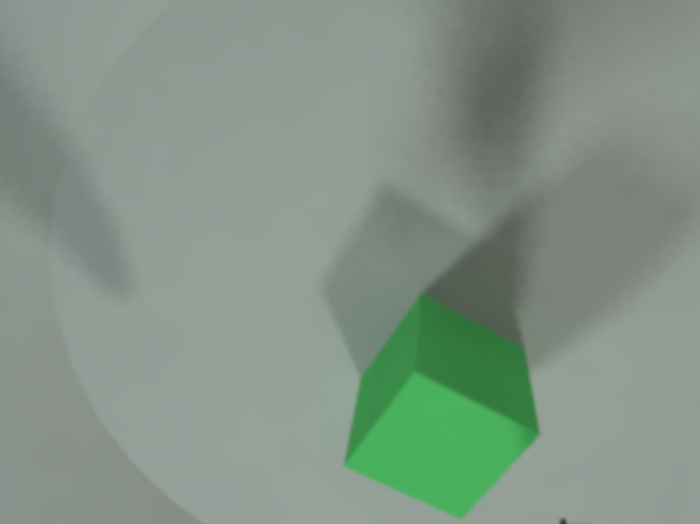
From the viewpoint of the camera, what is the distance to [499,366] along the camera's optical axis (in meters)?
0.111

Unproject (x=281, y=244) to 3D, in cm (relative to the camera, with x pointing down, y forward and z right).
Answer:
(-0.3, 11.7, -1.2)

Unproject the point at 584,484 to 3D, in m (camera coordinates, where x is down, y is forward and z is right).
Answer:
(0.049, 0.135, 0.051)

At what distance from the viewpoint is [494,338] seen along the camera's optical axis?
0.118 m

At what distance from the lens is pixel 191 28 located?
10.2 centimetres

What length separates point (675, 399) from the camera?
0.122 metres

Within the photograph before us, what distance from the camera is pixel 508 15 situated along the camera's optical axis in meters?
0.094

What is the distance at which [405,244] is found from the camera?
4.49 inches

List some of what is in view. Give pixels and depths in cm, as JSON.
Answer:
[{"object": "cube", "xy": [442, 410], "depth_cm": 10.1}, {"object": "plate", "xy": [482, 130], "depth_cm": 10.2}]

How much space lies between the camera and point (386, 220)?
112 millimetres

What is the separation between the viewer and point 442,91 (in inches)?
3.96
